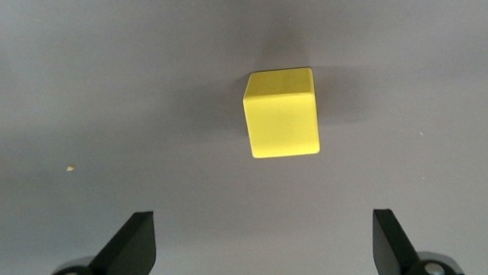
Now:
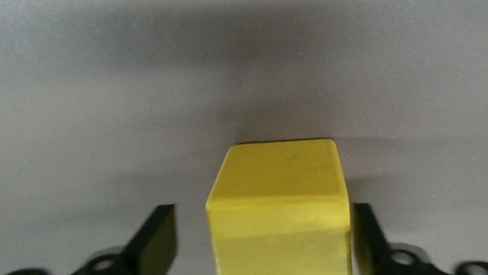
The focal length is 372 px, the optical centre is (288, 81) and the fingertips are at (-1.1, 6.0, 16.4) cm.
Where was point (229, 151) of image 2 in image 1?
[250, 76]
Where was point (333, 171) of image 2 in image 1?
[308, 82]
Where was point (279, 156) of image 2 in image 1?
[279, 77]
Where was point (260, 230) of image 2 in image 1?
[270, 112]
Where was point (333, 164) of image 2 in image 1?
[308, 79]
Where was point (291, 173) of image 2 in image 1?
[285, 85]
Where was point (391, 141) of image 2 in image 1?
[348, 68]
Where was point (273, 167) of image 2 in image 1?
[276, 82]
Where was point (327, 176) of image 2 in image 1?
[305, 85]
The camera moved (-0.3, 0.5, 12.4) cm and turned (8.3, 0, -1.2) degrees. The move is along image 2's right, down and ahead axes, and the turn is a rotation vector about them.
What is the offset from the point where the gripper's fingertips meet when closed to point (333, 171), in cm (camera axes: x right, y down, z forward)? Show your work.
Same point in image 1: (308, 82)
Lens distortion: small
Without the rotation = (308, 82) rotated by (-8.3, 0, 1.2) degrees = (308, 137)
Shift in y = 137 − 171 = -34 px
Pixels from centre = 137 − 81 = 56 px
Depth = (focal length × move down − pixels from centre × move ahead) / shift = (372 × 0.5 − 56 × 12.4) / (-34) = (186 − 694.4) / (-34) = -508.4 / (-34) = 15.0 cm
Right of the camera = (x − centre x) × depth / focal length = (333 − 288) × 15.0 / 372 = 1.8 cm
Down from the camera = (y − centre y) × depth / focal length = (171 − 81) × 15.0 / 372 = 3.6 cm
Offset = (right, down, depth) − fingertips = (1.8, 3.6, 15.0) − (-1.1, 6.0, 16.4) = (2.9, -2.4, -1.4) cm
Between the fingers? no
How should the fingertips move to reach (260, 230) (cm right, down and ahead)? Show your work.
Same point in image 1: (270, 112)
Lens distortion: small
Without the rotation = (270, 112) rotated by (-8.3, 0, 1.2) degrees = (268, 167)
Shift in y = 167 − 230 = -63 px
Pixels from centre = 167 − 81 = 86 px
Depth = (focal length × move down − pixels from centre × move ahead) / shift = (372 × 0.5 − 86 × 12.4) / (-63) = (186 − 1066.4) / (-63) = -880.4 / (-63) = 14.0 cm
Right of the camera = (x − centre x) × depth / focal length = (260 − 288) × 14.0 / 372 = -1.1 cm
Down from the camera = (y − centre y) × depth / focal length = (230 − 81) × 14.0 / 372 = 5.6 cm
Offset = (right, down, depth) − fingertips = (-1.1, 5.6, 14.0) − (-1.1, 6.0, 16.4) = (0.0, -0.4, -2.4) cm
Between the fingers? yes
